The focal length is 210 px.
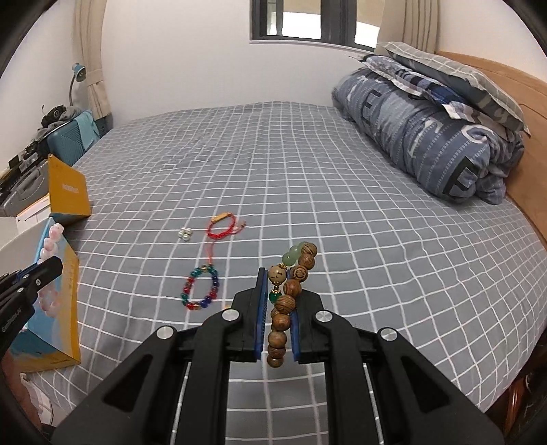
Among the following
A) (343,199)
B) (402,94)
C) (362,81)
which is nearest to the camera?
(343,199)

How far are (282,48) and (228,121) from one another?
1.688 ft

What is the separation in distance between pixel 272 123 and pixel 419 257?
797mm

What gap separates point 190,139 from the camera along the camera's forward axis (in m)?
0.796

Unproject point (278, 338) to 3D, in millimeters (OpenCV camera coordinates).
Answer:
(2, 56, 91)

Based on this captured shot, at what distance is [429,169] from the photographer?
0.443 m

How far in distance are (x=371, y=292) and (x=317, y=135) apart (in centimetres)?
70.4

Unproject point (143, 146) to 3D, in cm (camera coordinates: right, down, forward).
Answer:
(-59.0, -34.3, 78.0)

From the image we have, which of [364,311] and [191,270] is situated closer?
[364,311]

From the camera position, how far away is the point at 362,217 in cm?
39.6

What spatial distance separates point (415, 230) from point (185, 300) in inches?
16.83

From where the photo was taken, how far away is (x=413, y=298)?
0.250 metres

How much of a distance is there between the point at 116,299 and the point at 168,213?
22.0 cm

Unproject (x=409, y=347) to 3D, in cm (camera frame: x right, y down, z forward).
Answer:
(4.9, 4.5, 5.4)

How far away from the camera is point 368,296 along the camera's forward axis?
264mm

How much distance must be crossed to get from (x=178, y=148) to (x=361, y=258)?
29.45 inches

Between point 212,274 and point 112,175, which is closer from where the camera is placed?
point 212,274

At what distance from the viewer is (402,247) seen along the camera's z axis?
12.77 inches

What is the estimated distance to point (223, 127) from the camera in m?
0.871

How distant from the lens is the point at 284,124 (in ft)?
2.825

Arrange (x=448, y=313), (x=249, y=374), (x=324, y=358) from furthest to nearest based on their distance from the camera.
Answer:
1. (x=448, y=313)
2. (x=249, y=374)
3. (x=324, y=358)

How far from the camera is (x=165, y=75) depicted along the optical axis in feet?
2.883

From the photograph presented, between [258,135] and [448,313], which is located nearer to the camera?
[448,313]
